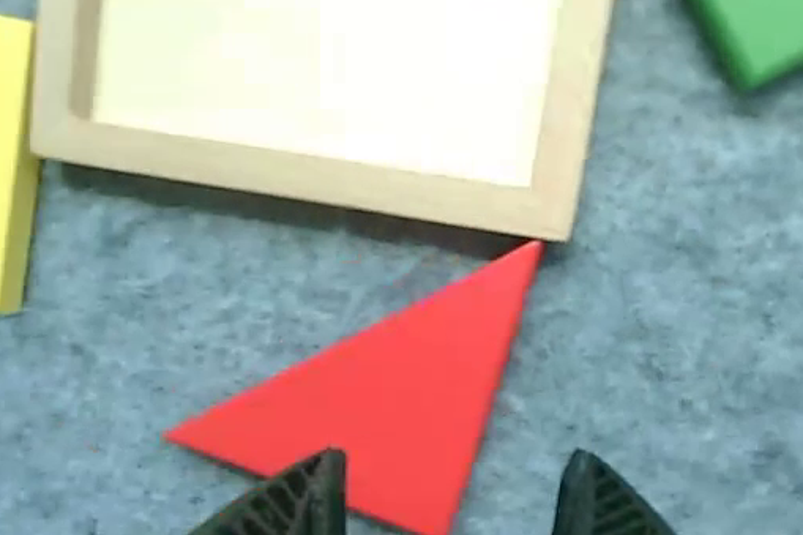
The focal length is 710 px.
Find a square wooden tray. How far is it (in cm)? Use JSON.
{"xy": [560, 147], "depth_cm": 14.2}
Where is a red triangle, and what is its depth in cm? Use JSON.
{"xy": [387, 392], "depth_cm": 15.6}
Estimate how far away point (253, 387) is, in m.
0.164
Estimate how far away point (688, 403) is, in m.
0.151
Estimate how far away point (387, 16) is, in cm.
15.2
